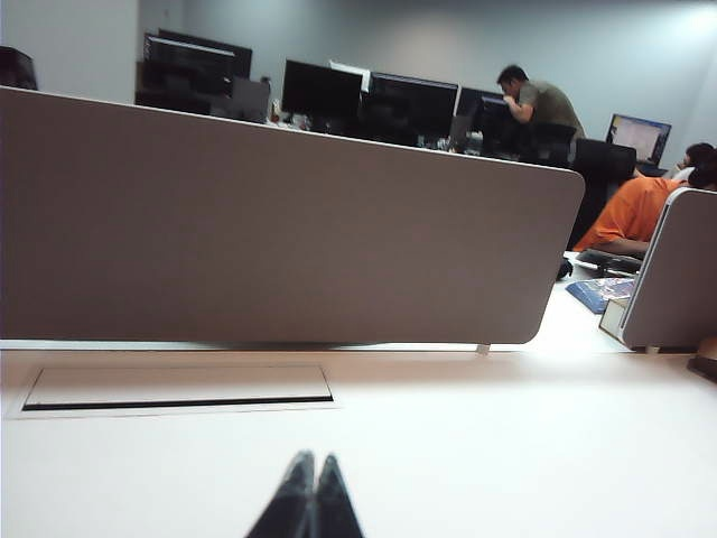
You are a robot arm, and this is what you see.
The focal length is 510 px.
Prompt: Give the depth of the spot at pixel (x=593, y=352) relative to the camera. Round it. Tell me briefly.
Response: 1.0 m from the camera.

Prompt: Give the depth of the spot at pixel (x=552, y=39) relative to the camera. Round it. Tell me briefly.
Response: 5.5 m from the camera.

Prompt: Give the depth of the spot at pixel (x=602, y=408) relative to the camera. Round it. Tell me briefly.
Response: 0.8 m from the camera.

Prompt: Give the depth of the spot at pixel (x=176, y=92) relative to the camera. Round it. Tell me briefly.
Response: 3.2 m from the camera.

